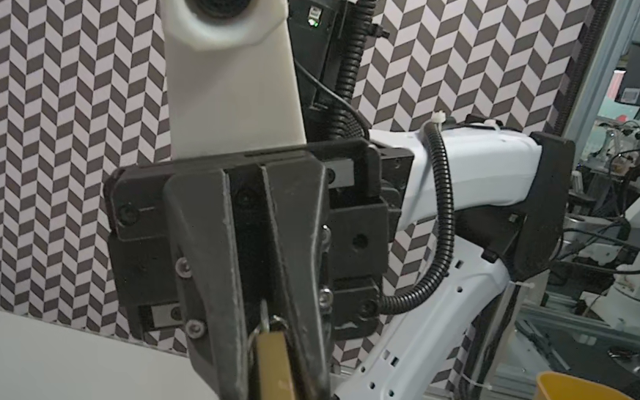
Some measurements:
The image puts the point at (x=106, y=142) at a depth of 69.5 cm.
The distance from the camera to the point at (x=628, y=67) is 84.2 cm.
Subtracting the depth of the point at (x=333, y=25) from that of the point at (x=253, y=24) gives -9.7 cm.
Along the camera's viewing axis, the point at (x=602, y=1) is 69.3 cm out.
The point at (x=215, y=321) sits 11.2 cm from the camera.
